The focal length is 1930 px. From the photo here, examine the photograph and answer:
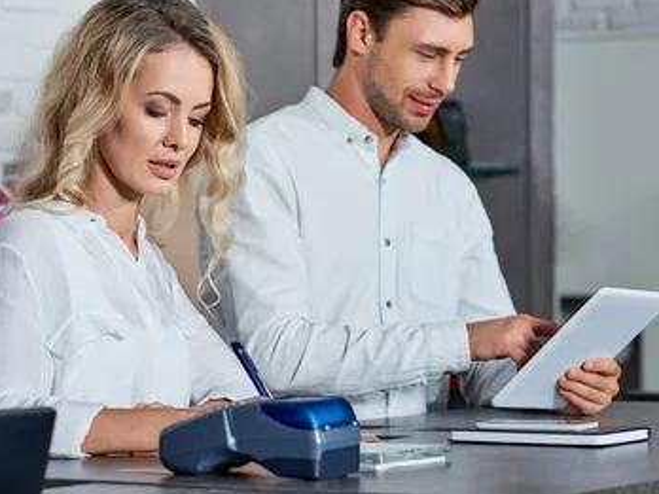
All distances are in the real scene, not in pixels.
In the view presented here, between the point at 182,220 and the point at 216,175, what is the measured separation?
1.07 m

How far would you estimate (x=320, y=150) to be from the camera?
11.8 ft

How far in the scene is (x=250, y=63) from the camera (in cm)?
447

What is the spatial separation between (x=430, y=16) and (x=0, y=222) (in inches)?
45.3

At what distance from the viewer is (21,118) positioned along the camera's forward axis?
14.2 ft

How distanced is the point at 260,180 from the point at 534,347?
0.61 metres

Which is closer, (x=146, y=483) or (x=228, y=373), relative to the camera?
(x=146, y=483)

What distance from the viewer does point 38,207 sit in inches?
107

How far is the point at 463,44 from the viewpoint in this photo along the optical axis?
142 inches

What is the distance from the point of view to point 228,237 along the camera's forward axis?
3.12 metres

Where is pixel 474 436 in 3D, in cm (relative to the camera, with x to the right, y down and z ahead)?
(19, 25, 259)

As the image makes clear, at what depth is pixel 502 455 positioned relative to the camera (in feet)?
7.87

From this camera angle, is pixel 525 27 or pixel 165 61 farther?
pixel 525 27

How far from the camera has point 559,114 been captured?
7.06m

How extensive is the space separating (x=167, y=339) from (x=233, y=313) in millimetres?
610

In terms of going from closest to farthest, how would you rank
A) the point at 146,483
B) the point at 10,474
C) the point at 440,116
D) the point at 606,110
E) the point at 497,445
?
the point at 10,474
the point at 146,483
the point at 497,445
the point at 440,116
the point at 606,110

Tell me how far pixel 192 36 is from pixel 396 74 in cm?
77

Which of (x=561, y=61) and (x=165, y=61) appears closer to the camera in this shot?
(x=165, y=61)

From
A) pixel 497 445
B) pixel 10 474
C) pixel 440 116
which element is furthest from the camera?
pixel 440 116

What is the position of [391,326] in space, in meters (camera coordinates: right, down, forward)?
(0.11, 0.14, 3.31)

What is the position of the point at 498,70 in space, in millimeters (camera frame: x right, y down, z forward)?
(459, -477, 5231)

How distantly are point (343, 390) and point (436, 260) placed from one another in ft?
1.60

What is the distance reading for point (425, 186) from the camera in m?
3.73
